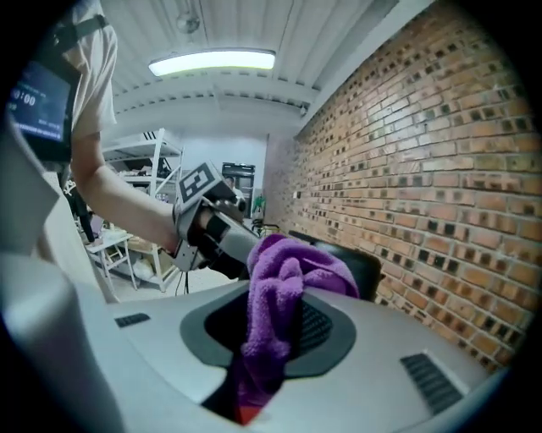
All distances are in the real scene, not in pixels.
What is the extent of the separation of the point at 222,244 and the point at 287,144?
2883 mm

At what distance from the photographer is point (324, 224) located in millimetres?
1100

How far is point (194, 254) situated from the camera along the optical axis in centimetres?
15.1

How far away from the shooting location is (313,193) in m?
1.343

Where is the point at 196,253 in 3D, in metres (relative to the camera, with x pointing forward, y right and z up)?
(0.152, -0.097, -0.052)

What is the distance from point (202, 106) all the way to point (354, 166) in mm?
2322

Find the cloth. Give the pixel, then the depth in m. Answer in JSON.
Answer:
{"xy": [284, 296], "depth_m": 0.076}

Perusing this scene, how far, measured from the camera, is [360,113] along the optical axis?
65.2 centimetres

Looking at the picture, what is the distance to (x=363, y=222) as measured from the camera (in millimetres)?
678

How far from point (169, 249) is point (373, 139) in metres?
1.032

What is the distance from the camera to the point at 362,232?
67.6 centimetres

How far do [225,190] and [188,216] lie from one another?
2.32 inches

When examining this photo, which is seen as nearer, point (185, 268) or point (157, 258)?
point (185, 268)

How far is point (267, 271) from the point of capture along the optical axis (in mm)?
91

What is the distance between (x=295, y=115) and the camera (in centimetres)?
176.6

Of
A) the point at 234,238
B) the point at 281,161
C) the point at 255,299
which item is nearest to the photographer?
the point at 255,299

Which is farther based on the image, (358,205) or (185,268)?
(358,205)

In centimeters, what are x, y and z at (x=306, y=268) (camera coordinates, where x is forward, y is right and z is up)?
(9.9, 3.1, -4.5)
